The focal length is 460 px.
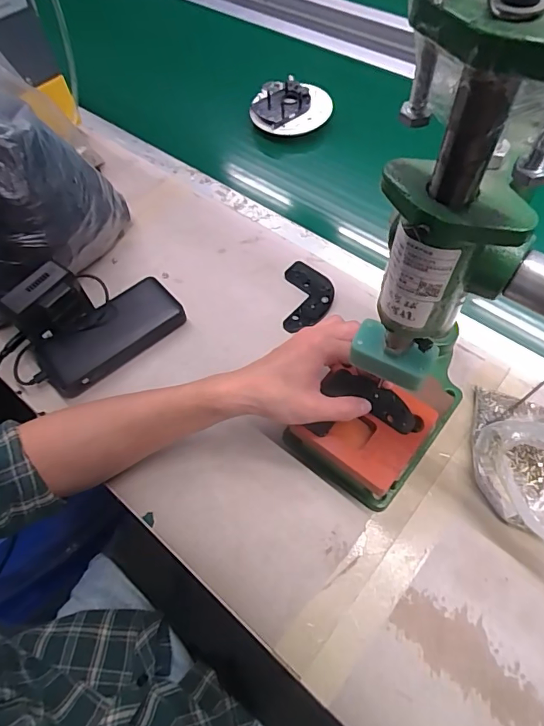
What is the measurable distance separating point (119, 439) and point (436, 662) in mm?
312

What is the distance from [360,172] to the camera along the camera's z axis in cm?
112.2

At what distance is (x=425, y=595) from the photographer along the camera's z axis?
0.38 meters

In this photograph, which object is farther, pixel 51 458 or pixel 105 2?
pixel 105 2

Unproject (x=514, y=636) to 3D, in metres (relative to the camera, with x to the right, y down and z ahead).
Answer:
(0.190, 0.214, 0.357)

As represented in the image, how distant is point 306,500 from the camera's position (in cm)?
42.3

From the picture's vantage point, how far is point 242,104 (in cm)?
109.3

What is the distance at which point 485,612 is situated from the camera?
1.206 feet

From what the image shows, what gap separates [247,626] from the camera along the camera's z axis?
1.226 ft

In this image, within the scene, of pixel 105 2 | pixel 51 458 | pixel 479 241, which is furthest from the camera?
pixel 105 2

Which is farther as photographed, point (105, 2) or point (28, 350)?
point (105, 2)

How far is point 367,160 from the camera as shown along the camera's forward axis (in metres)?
1.09

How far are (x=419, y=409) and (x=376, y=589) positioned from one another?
15.7cm

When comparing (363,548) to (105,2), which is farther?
(105,2)

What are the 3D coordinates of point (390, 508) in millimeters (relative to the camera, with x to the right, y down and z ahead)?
(107, 133, 415)

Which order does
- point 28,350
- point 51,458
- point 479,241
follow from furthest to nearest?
point 28,350
point 51,458
point 479,241

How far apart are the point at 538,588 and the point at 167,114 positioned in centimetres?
128.9

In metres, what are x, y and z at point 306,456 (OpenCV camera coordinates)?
(0.033, 0.088, 0.430)

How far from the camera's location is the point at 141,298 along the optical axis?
20.72 inches

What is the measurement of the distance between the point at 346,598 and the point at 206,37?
3.725 ft

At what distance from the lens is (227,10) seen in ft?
3.05

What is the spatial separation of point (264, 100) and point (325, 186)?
0.49 meters

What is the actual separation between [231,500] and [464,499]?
0.21 metres
